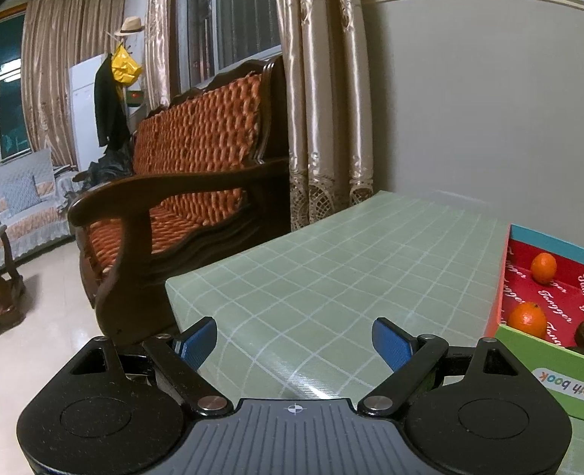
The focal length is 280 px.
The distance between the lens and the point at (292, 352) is 21.3 centimetres.
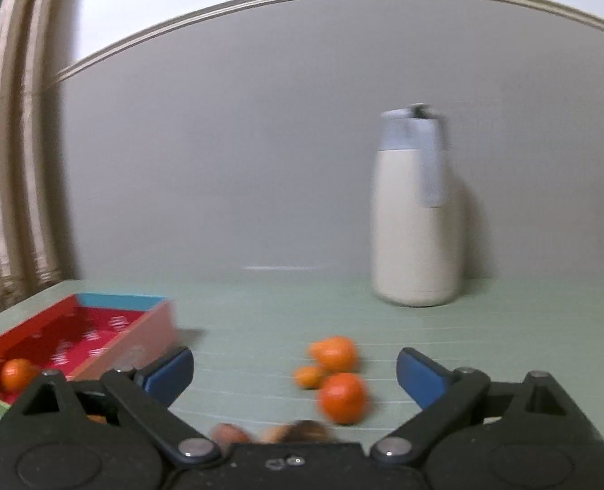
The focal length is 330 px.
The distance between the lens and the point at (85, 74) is 62.7 centimetres.
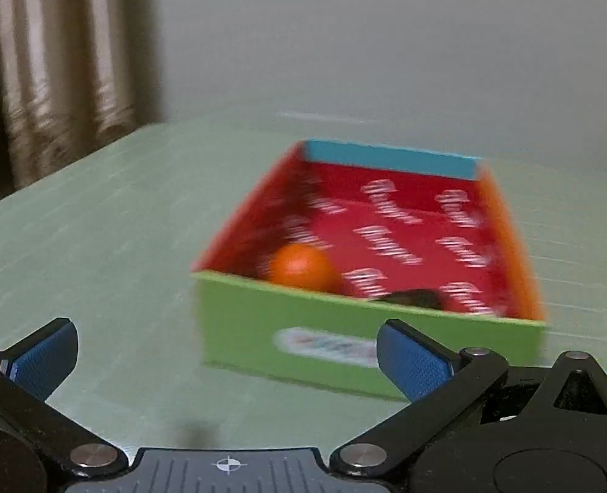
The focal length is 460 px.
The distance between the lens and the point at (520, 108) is 57.8 centimetres.
